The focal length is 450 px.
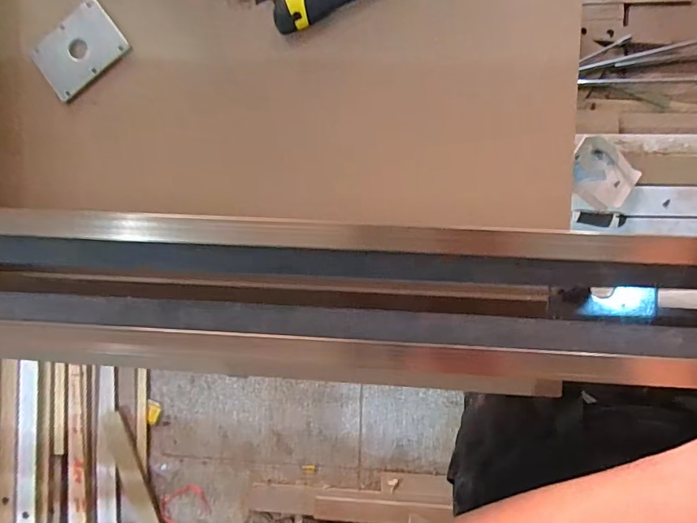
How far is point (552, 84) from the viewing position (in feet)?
1.454

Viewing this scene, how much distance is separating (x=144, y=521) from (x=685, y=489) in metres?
1.630

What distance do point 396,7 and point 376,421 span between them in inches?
46.62

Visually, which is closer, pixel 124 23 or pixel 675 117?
pixel 124 23

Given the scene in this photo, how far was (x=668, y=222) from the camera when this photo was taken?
1.110 meters

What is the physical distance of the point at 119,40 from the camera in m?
0.561

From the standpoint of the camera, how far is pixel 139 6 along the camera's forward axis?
1.818 feet

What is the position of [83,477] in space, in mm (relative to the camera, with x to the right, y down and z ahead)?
(-755, 635, 1457)

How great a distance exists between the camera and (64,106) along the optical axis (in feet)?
1.917

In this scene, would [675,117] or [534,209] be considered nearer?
[534,209]

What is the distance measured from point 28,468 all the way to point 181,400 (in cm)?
43.8

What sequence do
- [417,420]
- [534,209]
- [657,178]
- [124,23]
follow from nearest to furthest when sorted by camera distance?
[534,209] → [124,23] → [657,178] → [417,420]

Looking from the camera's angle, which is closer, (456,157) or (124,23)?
(456,157)

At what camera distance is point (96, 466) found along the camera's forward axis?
4.819 ft

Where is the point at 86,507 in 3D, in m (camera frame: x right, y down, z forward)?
(-0.746, 0.721, 1.455)

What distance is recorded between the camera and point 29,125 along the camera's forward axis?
589 mm

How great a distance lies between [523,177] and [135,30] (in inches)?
18.45

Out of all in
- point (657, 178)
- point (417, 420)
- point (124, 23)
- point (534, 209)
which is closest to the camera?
point (534, 209)

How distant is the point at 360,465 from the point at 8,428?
3.407ft

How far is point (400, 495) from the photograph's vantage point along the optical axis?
135.8cm

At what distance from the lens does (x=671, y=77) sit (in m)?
1.192

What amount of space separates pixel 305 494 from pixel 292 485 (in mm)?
50

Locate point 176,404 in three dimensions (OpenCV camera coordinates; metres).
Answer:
(-0.510, 0.443, 1.490)
